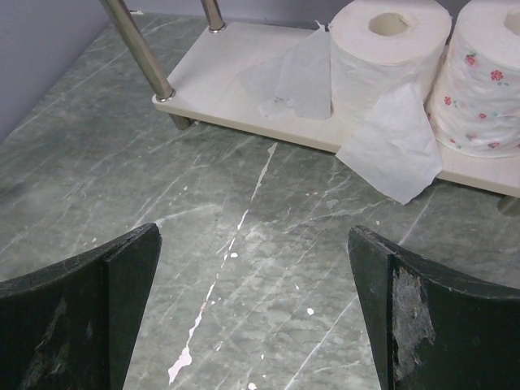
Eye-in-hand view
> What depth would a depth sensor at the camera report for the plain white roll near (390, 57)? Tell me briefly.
About 285 millimeters from the camera.
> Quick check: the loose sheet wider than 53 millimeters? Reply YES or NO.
YES
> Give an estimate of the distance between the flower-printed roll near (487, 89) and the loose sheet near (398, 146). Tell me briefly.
Roughly 88 millimeters.
